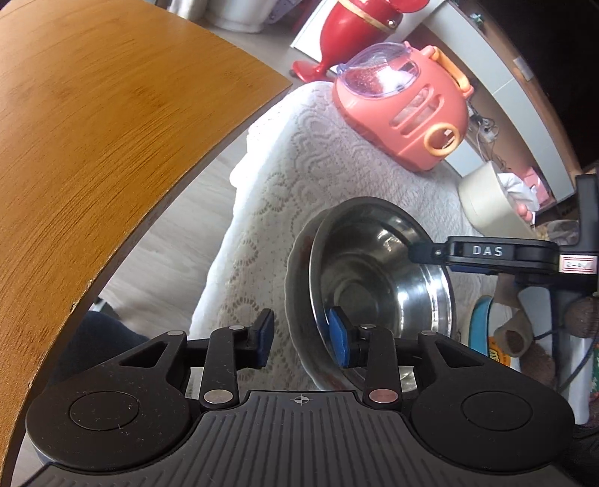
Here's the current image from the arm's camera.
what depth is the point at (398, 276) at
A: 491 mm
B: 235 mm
B
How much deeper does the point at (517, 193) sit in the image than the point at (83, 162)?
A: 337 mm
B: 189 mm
A
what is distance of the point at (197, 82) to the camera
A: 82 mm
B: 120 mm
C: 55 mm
B
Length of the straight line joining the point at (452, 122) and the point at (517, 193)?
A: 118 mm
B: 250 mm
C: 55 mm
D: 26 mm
B
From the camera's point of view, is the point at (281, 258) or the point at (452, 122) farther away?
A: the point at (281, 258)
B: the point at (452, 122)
B
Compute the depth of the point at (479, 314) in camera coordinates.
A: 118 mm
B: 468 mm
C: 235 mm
C
